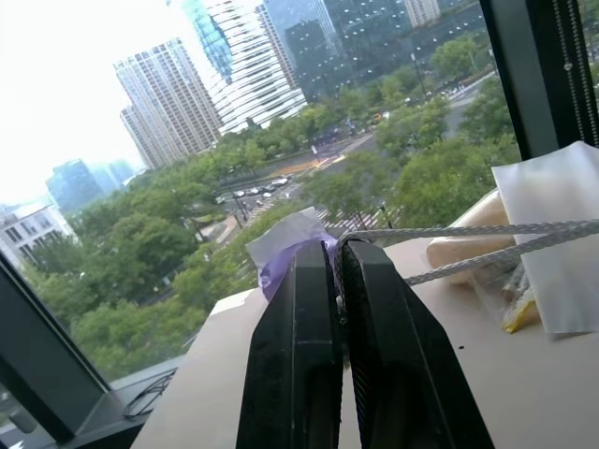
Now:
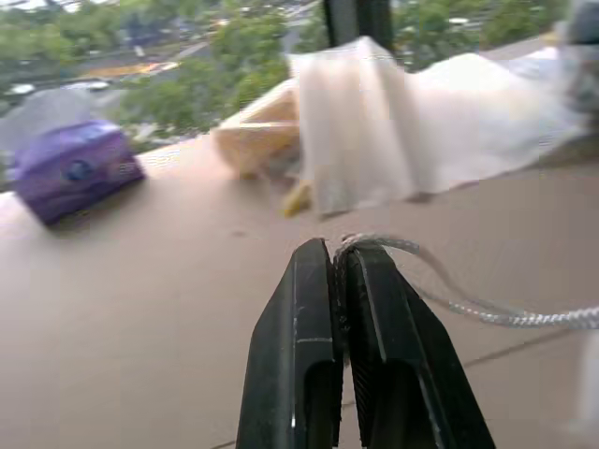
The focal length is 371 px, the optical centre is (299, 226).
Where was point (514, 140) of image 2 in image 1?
out of view
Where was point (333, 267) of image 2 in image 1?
on the gripper
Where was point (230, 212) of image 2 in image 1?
hidden
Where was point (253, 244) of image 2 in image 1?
hidden
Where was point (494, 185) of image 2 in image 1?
out of view
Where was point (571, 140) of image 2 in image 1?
out of view
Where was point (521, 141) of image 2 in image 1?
out of view
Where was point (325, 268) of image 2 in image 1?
on the gripper
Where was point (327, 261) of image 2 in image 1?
on the gripper
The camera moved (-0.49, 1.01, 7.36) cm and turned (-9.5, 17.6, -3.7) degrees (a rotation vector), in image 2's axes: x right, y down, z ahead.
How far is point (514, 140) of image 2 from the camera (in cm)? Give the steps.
Same point in image 1: out of view, so can't triangulate
Depth ≈ 29.6 cm
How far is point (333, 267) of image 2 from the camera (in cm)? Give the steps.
Same point in image 1: it moves with the camera, so can't triangulate
Depth ≈ 8.4 cm
